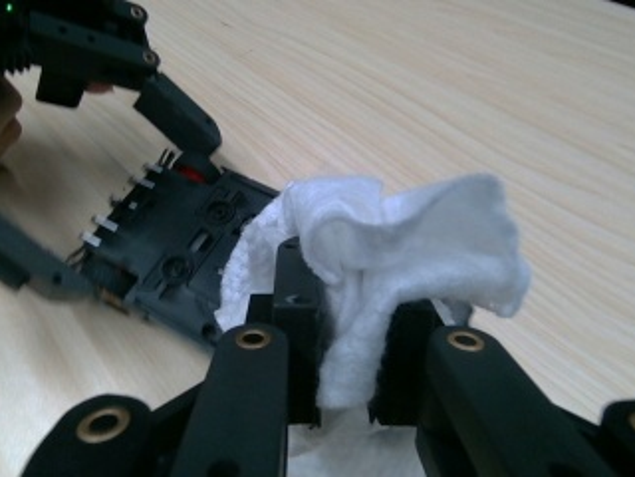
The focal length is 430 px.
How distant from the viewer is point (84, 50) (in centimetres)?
16.2

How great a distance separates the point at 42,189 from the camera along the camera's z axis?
0.699 feet

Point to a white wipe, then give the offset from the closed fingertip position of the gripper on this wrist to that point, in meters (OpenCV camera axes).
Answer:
(387, 247), offset (0.012, -0.005, -0.028)

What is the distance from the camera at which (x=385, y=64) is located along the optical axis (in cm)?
29.6

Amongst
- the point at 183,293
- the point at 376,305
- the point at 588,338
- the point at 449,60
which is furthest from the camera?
the point at 449,60

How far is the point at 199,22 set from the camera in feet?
1.071

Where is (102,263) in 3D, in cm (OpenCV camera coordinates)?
(-8.0, 0.9, 15.6)

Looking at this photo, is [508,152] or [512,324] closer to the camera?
[512,324]

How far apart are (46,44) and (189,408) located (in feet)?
0.521

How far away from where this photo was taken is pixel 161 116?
190 millimetres

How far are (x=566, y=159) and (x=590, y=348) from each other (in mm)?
113

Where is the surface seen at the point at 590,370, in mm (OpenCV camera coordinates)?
(102, 50, 168)

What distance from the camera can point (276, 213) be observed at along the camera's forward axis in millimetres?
98

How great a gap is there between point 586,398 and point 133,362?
16.7 cm

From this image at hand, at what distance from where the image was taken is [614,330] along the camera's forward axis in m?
0.179

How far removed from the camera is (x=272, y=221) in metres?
0.097

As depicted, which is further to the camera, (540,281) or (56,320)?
(540,281)
